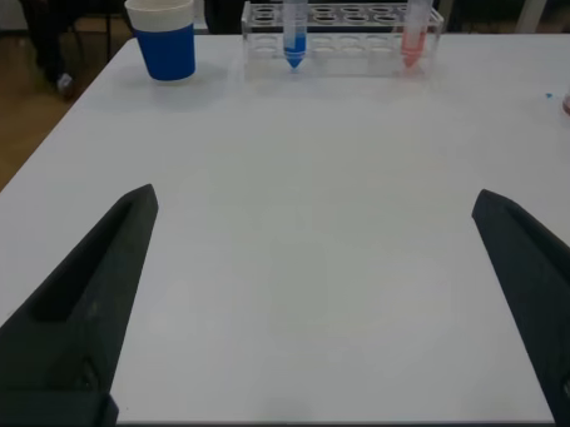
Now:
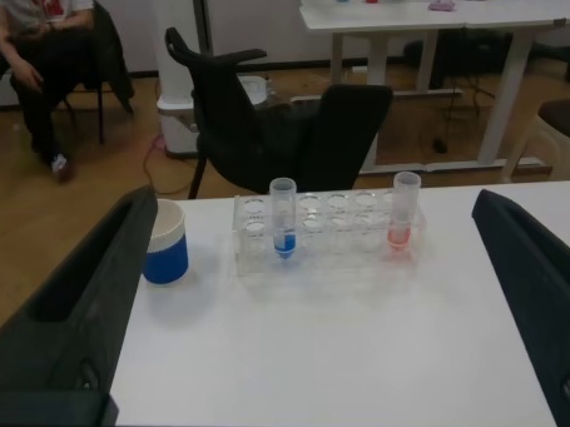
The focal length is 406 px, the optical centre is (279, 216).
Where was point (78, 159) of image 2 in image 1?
[83, 82]
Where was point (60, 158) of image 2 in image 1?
[65, 76]
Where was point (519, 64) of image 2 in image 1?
out of view
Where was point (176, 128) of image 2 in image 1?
hidden
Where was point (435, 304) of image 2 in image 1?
[446, 105]
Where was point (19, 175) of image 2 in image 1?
[25, 93]
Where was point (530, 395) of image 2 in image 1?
[540, 163]
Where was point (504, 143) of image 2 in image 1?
hidden
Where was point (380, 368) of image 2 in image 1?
[387, 142]
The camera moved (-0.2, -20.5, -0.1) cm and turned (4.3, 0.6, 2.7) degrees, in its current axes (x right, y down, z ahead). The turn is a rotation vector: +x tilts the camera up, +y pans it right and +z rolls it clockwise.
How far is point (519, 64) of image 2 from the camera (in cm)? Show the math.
Match in image 1: out of view, so can't triangulate
Depth ≈ 168.1 cm
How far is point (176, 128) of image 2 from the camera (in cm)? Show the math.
Match in image 1: hidden, so can't triangulate
Depth ≈ 210.0 cm
